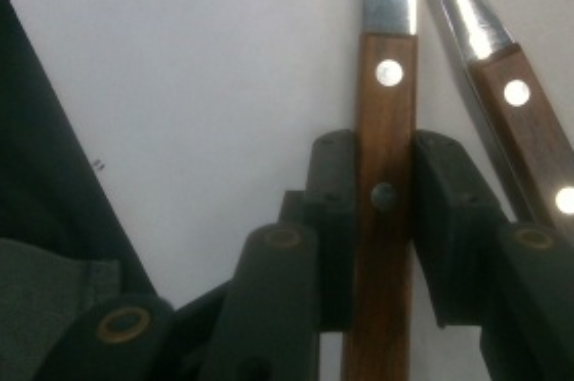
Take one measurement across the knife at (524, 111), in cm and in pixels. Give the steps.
Physical size ~ 1.4 cm
Endpoints: (493, 127), (547, 100)
Size in the image = sqrt((547 - 493)**2 + (127 - 100)**2) = 60 px
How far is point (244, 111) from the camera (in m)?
0.12
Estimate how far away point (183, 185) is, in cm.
11.6
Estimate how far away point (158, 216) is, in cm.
11.6
